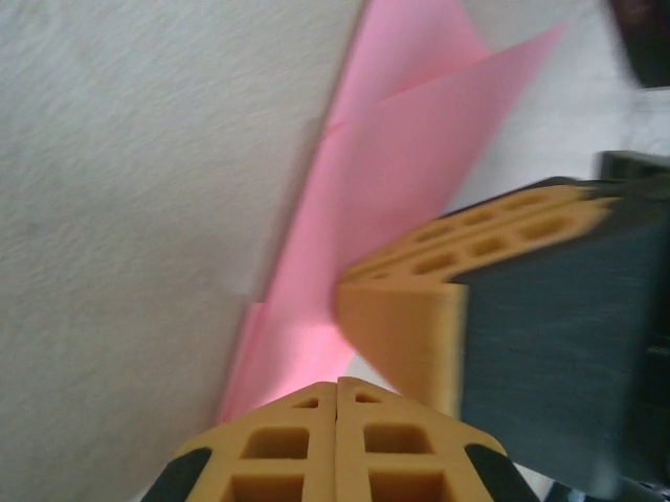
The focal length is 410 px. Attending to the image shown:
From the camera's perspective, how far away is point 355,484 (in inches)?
2.13

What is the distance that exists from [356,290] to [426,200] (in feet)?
0.160

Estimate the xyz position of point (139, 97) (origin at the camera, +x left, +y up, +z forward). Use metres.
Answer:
(0.032, 0.025, 0.068)

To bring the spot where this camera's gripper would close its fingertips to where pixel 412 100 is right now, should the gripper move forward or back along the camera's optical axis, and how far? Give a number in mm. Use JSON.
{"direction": "forward", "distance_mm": 25}

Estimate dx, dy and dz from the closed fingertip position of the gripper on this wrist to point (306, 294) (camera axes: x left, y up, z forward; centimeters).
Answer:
(0.7, 2.3, 1.0)

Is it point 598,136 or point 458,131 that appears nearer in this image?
point 458,131

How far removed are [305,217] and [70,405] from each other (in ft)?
0.196

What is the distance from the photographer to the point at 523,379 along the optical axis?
0.261 ft

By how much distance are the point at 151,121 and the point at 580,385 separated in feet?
0.305

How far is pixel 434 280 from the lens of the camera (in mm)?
83

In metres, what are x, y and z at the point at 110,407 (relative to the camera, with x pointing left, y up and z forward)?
(0.041, -0.029, 0.075)

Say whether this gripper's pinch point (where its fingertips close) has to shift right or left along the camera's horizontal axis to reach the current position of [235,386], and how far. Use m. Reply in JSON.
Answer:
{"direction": "left", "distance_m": 0.023}

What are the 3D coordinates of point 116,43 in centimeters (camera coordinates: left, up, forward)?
(3.4, 3.3, 6.5)

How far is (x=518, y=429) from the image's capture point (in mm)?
83

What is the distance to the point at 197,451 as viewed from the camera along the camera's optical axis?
0.063 metres

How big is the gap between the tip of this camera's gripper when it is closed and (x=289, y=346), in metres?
0.017

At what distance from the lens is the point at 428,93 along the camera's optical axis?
0.123m

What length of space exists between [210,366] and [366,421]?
0.037 meters

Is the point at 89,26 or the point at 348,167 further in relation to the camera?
the point at 348,167

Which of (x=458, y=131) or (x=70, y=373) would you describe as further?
(x=458, y=131)

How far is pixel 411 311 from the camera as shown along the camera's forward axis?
8.5 cm

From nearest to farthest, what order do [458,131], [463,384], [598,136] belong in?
[463,384] → [458,131] → [598,136]

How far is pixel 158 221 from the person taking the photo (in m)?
0.075

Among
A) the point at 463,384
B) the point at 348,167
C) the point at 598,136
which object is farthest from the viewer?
the point at 598,136

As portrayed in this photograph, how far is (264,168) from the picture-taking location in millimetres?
88

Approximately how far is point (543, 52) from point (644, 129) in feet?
0.758

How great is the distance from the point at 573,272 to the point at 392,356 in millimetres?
42
